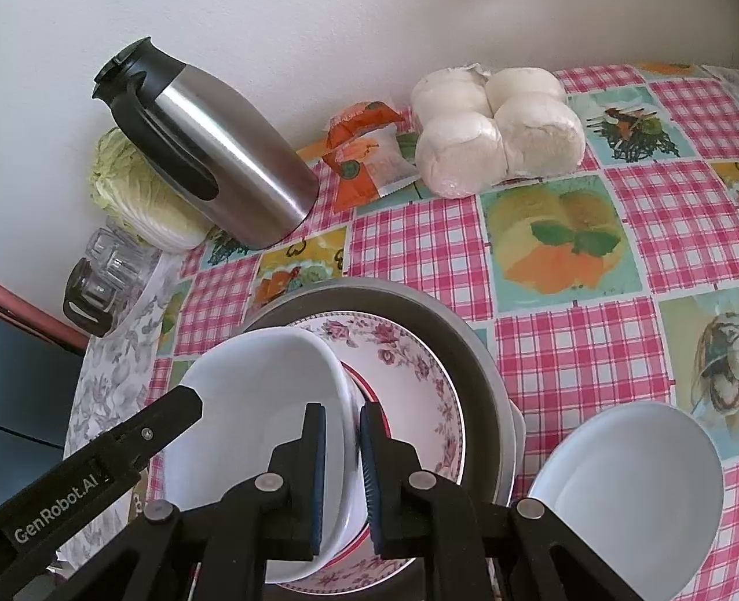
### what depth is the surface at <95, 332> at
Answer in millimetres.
481 mm

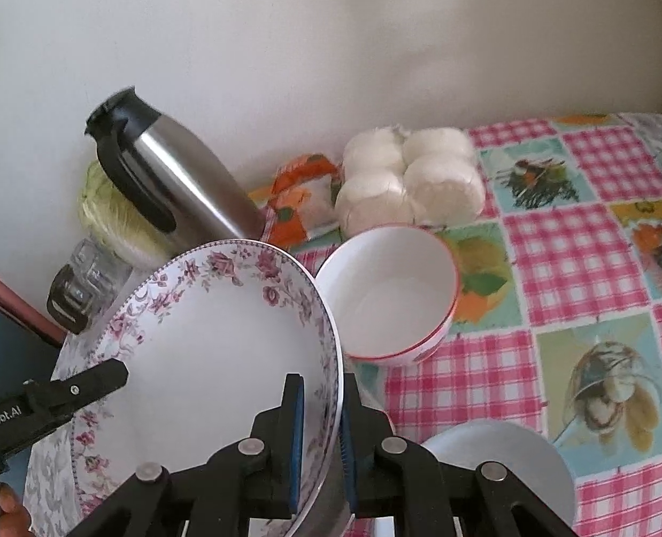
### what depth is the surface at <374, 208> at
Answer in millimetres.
300 mm

